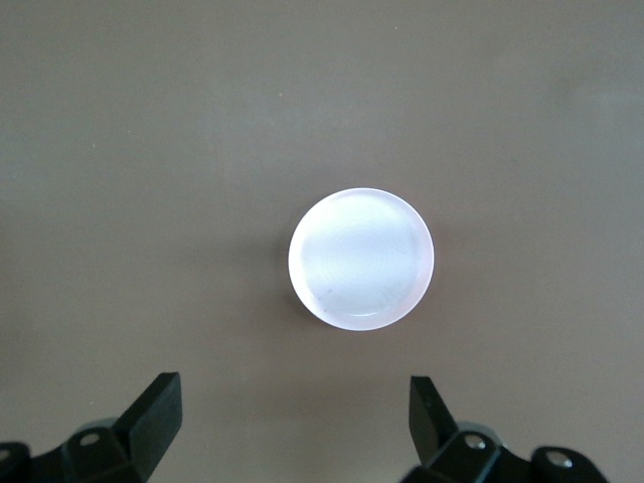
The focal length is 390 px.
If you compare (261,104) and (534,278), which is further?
(534,278)

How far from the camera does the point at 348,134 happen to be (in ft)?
1.590

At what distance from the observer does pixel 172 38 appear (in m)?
0.461

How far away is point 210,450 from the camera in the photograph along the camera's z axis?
55.3 cm

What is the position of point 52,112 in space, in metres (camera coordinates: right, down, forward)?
(-0.333, -0.161, 0.472)

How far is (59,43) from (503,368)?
70.6cm

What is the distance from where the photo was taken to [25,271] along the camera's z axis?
1.652 ft

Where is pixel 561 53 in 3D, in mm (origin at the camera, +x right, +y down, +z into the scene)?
(292, -233, 474)

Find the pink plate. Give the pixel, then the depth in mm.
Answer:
(361, 259), 510 mm

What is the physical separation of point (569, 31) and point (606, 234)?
0.262 m

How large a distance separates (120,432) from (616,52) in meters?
0.624

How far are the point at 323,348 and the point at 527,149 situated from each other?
1.222ft

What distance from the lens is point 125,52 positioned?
18.22 inches

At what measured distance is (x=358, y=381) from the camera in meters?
0.541

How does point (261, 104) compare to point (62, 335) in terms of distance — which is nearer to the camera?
point (261, 104)

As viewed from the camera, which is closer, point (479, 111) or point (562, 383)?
point (479, 111)

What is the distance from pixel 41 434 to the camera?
0.542 m

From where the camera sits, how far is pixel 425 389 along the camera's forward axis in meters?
0.134
